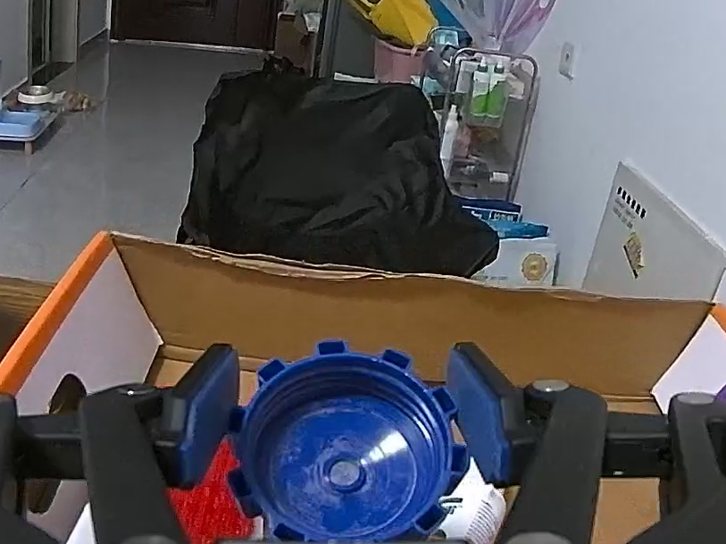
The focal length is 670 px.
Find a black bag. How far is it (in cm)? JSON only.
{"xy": [323, 171], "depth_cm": 135.4}
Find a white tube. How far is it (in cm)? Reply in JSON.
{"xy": [479, 511], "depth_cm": 23.4}
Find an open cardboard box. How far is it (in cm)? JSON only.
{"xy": [413, 305], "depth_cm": 32.6}
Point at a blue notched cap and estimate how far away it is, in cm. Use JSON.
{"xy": [347, 466], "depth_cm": 13.9}
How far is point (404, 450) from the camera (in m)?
0.140
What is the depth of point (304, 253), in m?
1.302
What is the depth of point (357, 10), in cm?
256.0
